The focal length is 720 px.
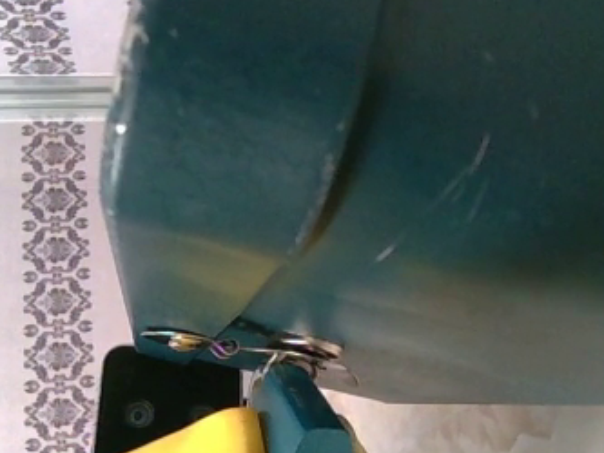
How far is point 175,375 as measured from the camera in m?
0.211

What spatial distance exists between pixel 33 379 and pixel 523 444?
64.4 cm

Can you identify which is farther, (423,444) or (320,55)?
(423,444)

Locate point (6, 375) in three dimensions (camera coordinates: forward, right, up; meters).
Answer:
(0.741, -0.309, -0.157)

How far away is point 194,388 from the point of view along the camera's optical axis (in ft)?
0.692

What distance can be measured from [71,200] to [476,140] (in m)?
0.812

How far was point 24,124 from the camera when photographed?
845 mm

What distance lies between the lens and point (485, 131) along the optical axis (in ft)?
0.198

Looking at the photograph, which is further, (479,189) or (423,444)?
(423,444)

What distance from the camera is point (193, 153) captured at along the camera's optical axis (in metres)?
0.059

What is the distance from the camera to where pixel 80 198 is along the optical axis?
826 mm

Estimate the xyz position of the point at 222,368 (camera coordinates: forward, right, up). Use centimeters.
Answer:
(21.6, -2.4, -4.4)

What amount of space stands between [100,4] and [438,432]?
2.002 feet

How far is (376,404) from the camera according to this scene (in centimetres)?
35.1

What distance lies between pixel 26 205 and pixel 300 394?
2.504 ft

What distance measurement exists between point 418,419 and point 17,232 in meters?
0.626

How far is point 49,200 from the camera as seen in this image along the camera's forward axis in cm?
81.8

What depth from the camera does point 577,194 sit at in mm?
63

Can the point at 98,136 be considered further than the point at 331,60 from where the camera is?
Yes

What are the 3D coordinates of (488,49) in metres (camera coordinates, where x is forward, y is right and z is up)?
(0.058, 0.015, 0.014)

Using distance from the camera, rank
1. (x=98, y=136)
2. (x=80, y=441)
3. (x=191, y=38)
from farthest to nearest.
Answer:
(x=98, y=136), (x=80, y=441), (x=191, y=38)

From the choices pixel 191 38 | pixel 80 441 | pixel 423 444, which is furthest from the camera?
pixel 80 441
